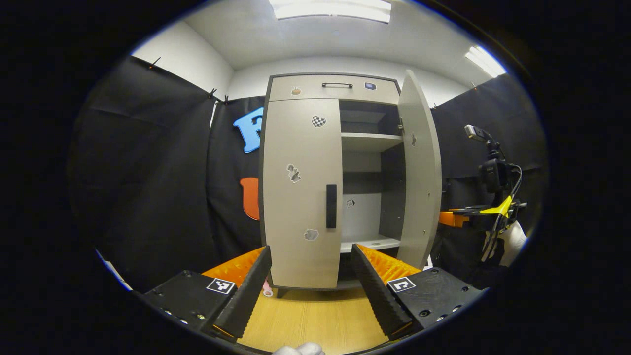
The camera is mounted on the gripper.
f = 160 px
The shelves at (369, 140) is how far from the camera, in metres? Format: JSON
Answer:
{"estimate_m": 0.518}
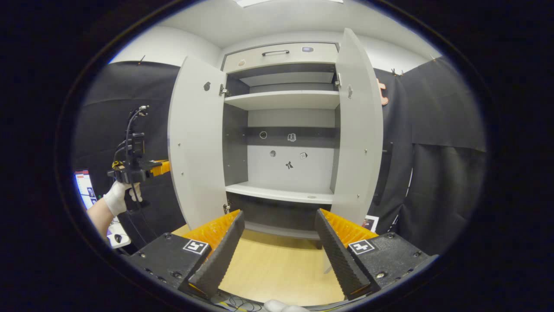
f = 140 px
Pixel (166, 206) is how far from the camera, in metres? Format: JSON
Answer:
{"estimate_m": 0.352}
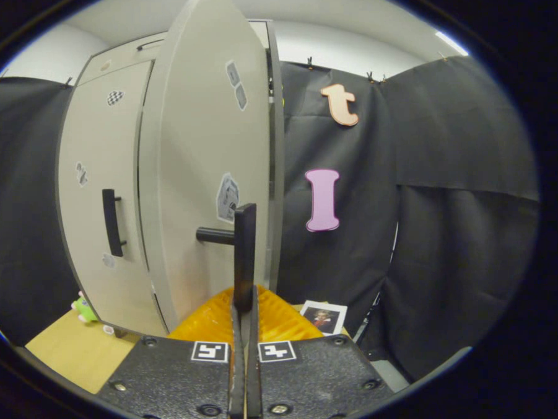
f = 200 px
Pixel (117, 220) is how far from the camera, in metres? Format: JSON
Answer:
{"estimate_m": 0.107}
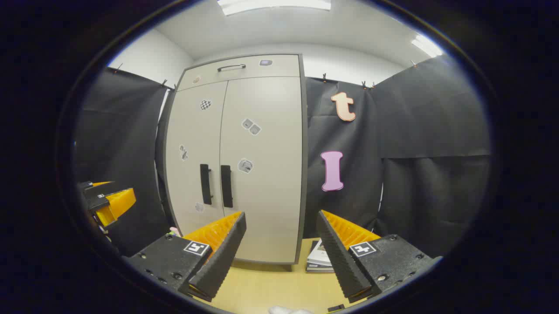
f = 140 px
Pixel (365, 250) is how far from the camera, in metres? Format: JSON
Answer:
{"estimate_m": 0.060}
